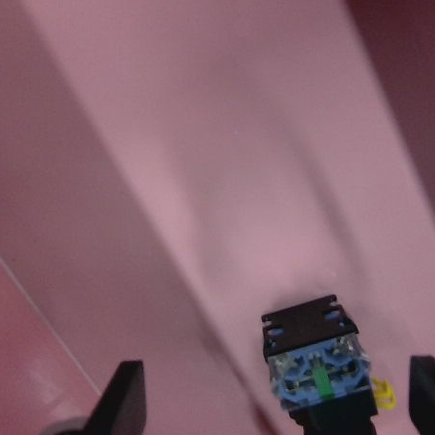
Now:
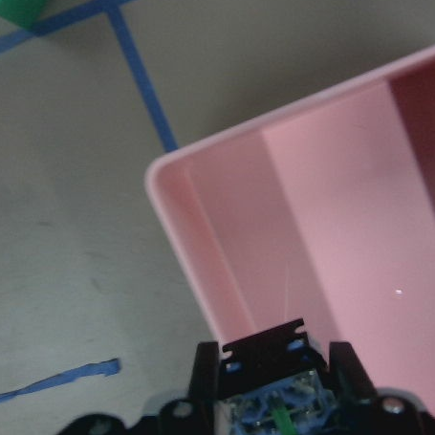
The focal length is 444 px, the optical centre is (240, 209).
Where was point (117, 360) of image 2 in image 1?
out of view
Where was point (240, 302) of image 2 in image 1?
[39, 324]
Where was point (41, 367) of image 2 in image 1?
out of view
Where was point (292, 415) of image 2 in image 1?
moved
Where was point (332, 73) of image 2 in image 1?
out of view
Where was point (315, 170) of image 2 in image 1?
[133, 51]
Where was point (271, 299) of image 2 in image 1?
[99, 313]
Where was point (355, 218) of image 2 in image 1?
[232, 144]
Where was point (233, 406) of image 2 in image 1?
moved
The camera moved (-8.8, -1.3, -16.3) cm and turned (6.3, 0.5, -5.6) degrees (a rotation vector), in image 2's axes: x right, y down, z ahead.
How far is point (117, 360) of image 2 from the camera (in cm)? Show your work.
Match in image 1: out of view, so can't triangulate
Depth by eye ~ 34.5 cm
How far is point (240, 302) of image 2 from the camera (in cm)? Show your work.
Match in image 1: (39, 324)
Lens distortion: small
Without the rotation = (39, 324) rotated by (-6.3, -0.5, 5.6) degrees = (14, 357)
Parallax in x = 14 - 240 = -226 px
Pixels from centre = 14 - 240 = -226 px
Depth = (focal length * move right - pixels from centre * move ahead) / parallax = (444 * (-8.8) - (-226) * (-16.3)) / (-226) = (-3907.2 - 3683.8) / (-226) = -7591 / (-226) = 33.6 cm
